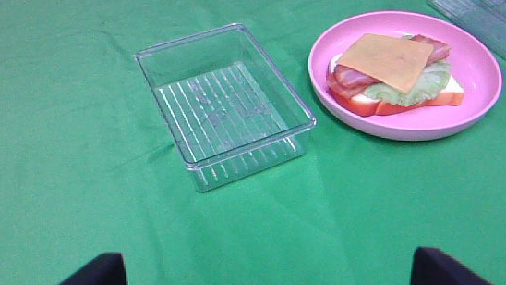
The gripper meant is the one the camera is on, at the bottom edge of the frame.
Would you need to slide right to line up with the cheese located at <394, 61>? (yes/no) Yes.
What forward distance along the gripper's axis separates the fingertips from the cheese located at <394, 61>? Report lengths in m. 0.406 metres.
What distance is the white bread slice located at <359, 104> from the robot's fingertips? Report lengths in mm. 395 millimetres.
